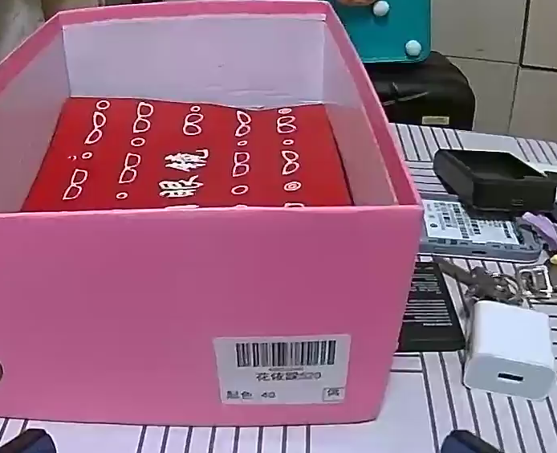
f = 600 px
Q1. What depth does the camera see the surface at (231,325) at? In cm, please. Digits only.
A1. 21.7

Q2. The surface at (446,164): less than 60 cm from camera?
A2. yes

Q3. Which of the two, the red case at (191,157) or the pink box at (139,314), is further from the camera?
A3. red case

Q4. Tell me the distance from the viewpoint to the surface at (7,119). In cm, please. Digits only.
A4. 34.2

